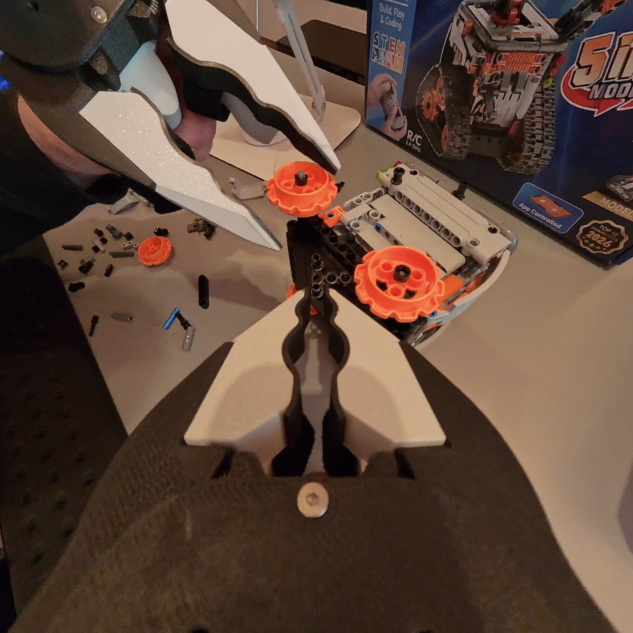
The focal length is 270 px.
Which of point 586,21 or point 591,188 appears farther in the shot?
point 591,188

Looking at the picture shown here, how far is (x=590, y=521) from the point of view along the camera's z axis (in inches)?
6.54

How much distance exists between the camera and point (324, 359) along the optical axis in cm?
23.8

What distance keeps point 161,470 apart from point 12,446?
29.4cm

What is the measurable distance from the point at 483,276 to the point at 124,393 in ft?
1.03

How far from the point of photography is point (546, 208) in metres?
0.24

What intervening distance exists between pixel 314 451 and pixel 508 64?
0.33 meters

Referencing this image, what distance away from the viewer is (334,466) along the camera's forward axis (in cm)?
20.1

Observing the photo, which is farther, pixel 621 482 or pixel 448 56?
pixel 448 56

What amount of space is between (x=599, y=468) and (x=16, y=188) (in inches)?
17.42

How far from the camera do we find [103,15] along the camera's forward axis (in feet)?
0.36

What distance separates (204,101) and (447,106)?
0.23 metres

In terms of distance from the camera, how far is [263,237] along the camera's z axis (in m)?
0.14

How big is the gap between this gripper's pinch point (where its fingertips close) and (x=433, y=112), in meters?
0.26

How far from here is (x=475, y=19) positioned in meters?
0.20

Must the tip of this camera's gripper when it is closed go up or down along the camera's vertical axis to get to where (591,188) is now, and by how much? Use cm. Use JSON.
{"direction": "up", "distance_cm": 8.3}

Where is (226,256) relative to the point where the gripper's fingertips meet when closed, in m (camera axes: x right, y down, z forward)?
(-0.104, -0.055, 0.154)

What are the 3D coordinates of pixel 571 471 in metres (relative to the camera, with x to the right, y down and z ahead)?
(0.171, 0.104, 0.178)

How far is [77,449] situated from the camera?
0.22 meters

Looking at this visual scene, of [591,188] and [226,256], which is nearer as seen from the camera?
[591,188]

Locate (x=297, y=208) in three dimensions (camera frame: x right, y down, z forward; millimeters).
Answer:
(-10, -58, 144)

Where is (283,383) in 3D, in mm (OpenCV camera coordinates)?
(-10, 20, 78)

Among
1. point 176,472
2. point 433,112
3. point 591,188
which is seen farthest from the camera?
point 433,112

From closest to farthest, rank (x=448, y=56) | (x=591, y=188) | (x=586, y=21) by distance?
(x=586, y=21), (x=591, y=188), (x=448, y=56)

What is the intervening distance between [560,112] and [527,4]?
72mm

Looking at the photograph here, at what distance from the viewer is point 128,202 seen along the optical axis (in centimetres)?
36.1

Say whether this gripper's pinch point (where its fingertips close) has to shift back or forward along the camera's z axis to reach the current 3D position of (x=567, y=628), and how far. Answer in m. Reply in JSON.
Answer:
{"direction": "back", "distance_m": 0.116}
